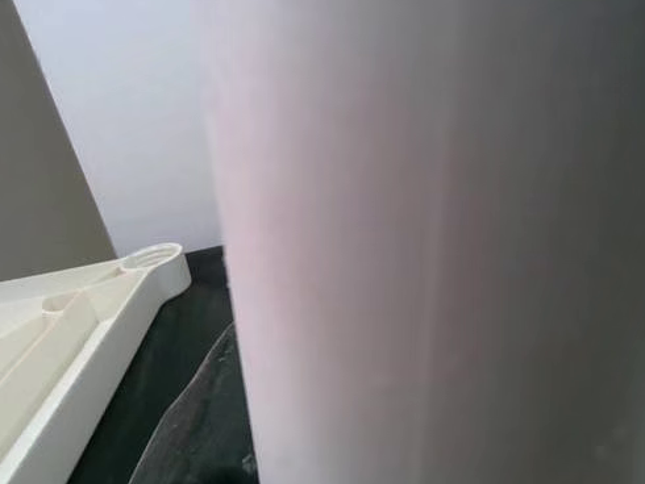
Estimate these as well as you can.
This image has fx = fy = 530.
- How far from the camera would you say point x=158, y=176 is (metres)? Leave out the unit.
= 0.520
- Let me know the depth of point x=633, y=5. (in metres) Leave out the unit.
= 0.036
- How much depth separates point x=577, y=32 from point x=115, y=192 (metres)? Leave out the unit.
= 0.491
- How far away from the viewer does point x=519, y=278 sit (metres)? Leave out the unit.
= 0.044
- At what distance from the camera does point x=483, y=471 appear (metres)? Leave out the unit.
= 0.053
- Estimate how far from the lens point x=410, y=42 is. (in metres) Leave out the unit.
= 0.039
